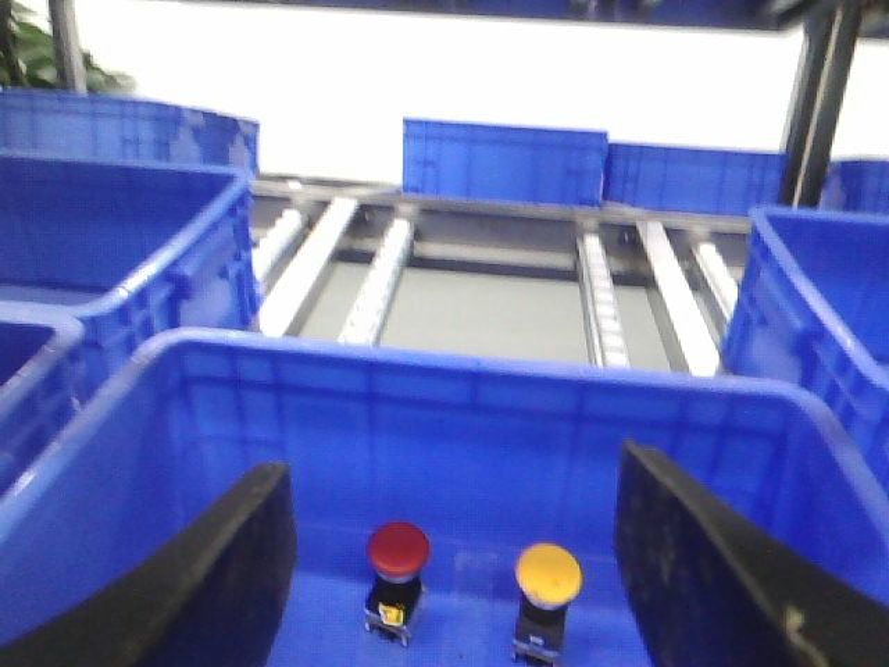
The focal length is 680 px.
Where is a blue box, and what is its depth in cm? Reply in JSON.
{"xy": [136, 249], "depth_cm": 79.8}
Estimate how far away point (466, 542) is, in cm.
51.8
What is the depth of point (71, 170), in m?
0.760
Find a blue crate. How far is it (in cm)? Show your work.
Location: (495, 163)
Endpoints: (403, 156), (601, 170)
Size in pixels = √((601 - 403)² + (170 - 156)²) = 198 px
Physical size ≈ 42.1 cm
Distance = focal length · physical size / size in pixels = 680 · 42.1 / 198 = 144.6 cm
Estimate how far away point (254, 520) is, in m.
0.095
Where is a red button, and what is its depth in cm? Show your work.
Location: (399, 545)
Endpoints: (377, 529), (419, 570)
Size in pixels = √((419 - 377)² + (570 - 529)²) = 59 px
Physical size ≈ 3.7 cm
Distance = focal length · physical size / size in pixels = 680 · 3.7 / 59 = 42.6 cm
